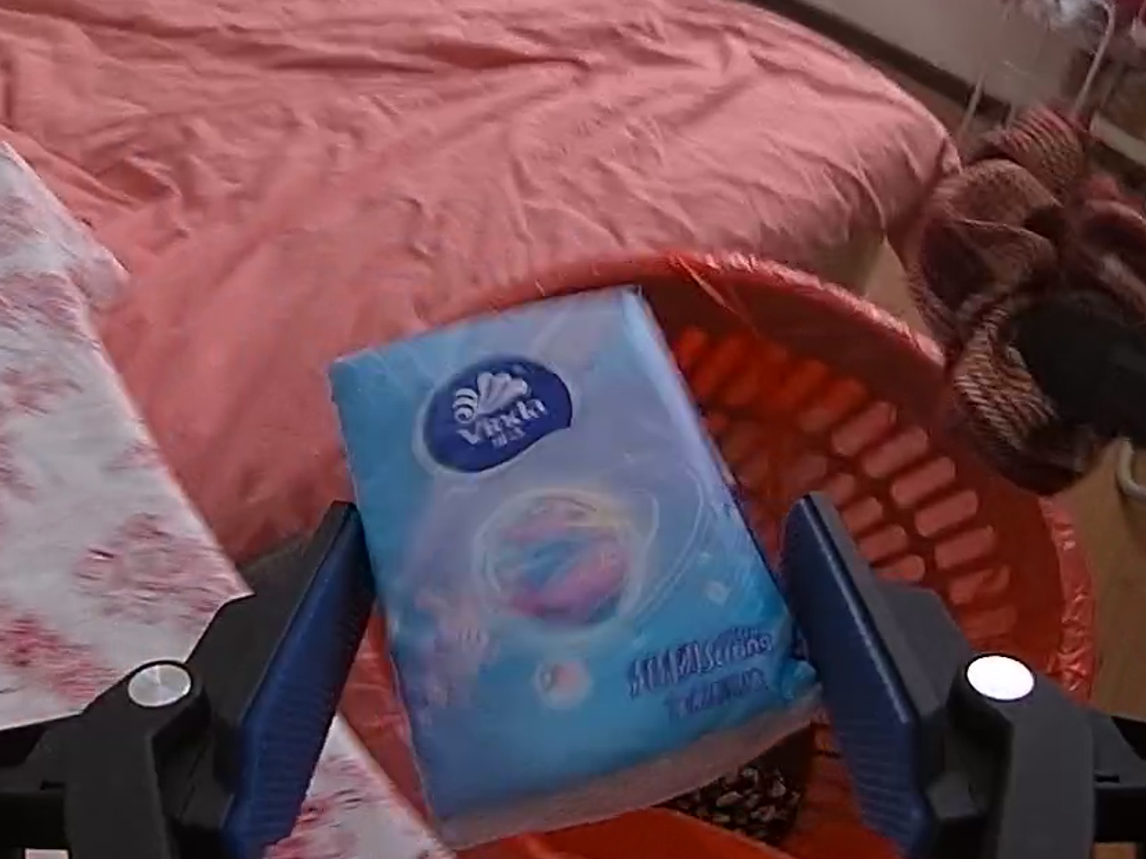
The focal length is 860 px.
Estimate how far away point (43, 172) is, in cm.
74.4
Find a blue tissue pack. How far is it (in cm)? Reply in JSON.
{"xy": [592, 639], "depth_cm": 9.8}
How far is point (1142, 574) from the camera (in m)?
1.102
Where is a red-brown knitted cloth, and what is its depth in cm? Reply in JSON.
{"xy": [1022, 227], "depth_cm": 17.4}
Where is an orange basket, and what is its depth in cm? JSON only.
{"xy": [814, 394], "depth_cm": 38.8}
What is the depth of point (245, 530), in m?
0.517
